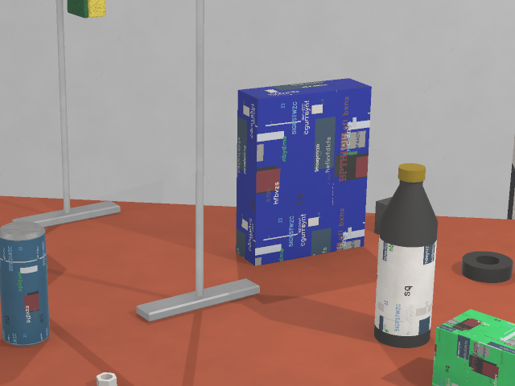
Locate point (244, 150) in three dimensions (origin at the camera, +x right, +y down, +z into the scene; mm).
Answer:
(-17, -56, 1543)

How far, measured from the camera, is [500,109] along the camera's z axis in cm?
189.7

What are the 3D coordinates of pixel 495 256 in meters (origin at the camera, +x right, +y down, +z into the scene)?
(0.316, 0.084, 1.560)

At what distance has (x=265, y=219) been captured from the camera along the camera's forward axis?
1548 millimetres

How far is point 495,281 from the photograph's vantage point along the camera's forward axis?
59.85 inches

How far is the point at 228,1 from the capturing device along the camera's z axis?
1.883 m

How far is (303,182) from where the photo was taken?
156.0 centimetres

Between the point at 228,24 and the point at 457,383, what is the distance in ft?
2.828

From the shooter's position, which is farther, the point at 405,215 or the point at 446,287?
the point at 446,287

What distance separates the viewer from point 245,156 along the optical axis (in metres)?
1.541

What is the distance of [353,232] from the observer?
5.326 feet

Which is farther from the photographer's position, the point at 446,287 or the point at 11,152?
the point at 11,152

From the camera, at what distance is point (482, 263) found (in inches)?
61.57

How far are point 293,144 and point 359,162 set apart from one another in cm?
11.1

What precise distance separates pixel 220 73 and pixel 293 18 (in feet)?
0.497

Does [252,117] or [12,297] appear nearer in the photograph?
[12,297]

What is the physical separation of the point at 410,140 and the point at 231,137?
297 mm
